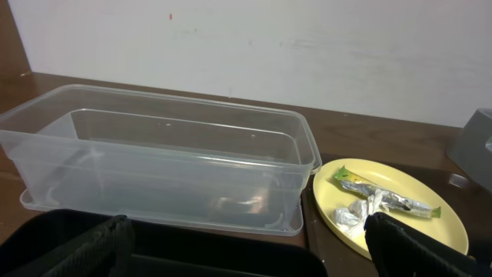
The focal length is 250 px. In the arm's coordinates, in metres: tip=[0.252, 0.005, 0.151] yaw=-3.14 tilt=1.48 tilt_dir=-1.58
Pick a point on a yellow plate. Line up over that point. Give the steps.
Yellow plate: pixel (444, 228)
Where the gripper would land: below the image
Error right in the image ≈ 0.270 m
Error up in the image ≈ 0.145 m
Image right, in the arm's axes = (cos(yaw), sin(yaw)) = (cos(-3.14), sin(-3.14)) = (-1.000, -0.002)
Image up, in the arm's axes = (-sin(yaw), cos(yaw)) = (0.002, -1.000)
Move = error right · image right + error up · image up = 0.270 · (-1.000, -0.002) + 0.145 · (0.002, -1.000) = (-0.270, -0.146) m
Goal = tip + move = (0.252, 0.005) + (-0.270, -0.146) = (-0.018, -0.141) m
Distance to move = √((-0.270)² + (-0.146)²) = 0.307 m
Lined up to begin with (within 0.02 m)? 0.307 ≥ 0.02, so no
